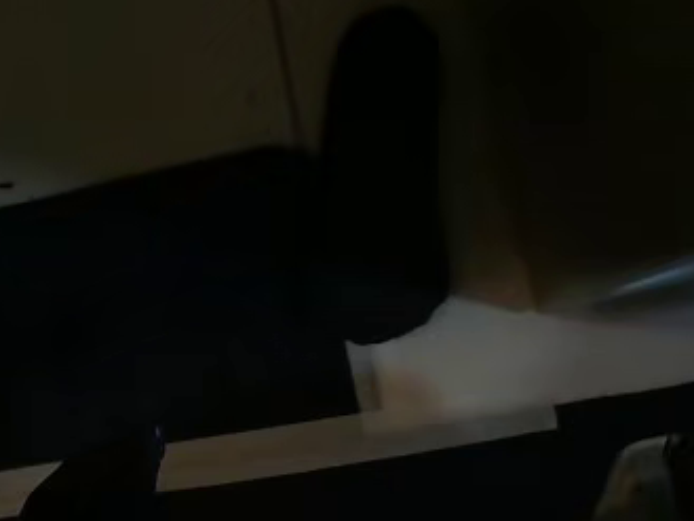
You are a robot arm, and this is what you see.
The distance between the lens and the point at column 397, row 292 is fifty-four centimetres.
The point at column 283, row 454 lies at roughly fifty-four centimetres from the camera.
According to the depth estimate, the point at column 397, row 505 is fifty-three centimetres from the camera.
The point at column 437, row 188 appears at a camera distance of fifty-five centimetres.
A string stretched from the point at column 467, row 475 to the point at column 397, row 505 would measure five centimetres.
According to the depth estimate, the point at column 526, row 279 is fifty-four centimetres from the camera.
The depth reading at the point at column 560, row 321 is fifty-four centimetres.
